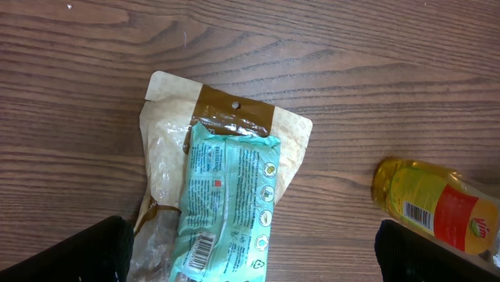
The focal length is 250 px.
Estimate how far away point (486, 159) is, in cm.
29.3
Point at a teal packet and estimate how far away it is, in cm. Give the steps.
Location: (219, 254)
Opposite edges: (180, 201), (272, 212)
Size in the image = √((272 - 180)² + (212 - 201)²) = 93 px
True size ≈ 7.3 cm
Distance = focal length × true size / size in the image = 250 × 7.3 / 93 = 19.6 cm
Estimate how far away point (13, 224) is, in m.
0.218
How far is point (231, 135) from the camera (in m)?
0.218
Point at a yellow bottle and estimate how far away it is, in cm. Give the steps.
Location: (427, 197)
Opposite edges: (426, 232), (454, 171)
Size in the image = √((454 - 426)² + (232 - 171)²) = 67 px
True size ≈ 5.9 cm
Distance = focal length × true size / size in the image = 250 × 5.9 / 67 = 22.0 cm
